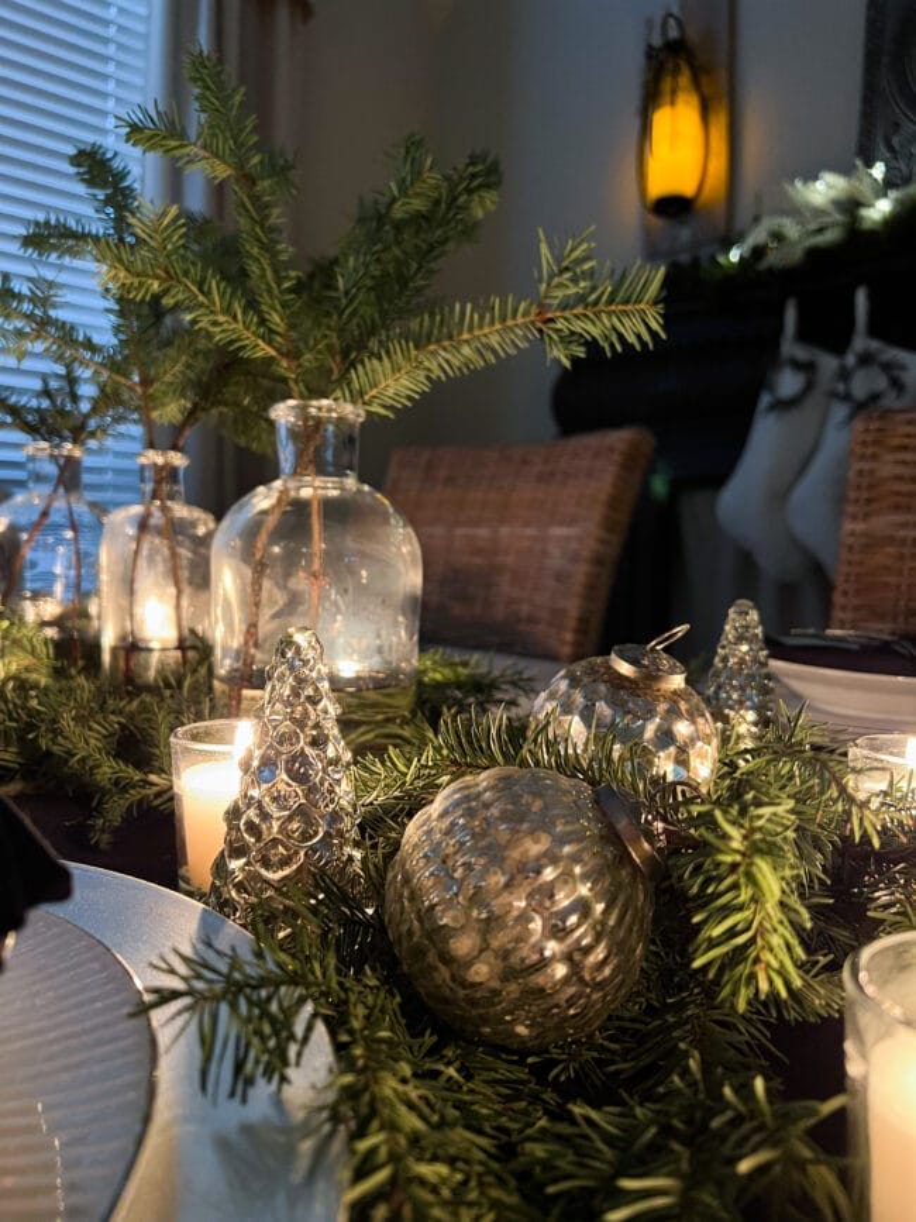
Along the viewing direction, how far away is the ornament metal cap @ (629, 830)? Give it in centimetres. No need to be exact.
42
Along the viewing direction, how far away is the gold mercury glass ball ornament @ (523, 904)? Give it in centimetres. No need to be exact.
41
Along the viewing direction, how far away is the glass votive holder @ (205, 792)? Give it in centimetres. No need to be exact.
57
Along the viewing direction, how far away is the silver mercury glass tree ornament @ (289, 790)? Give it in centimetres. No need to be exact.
50
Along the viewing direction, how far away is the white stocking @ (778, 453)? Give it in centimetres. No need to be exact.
202
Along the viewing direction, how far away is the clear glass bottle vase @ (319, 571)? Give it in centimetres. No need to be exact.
71
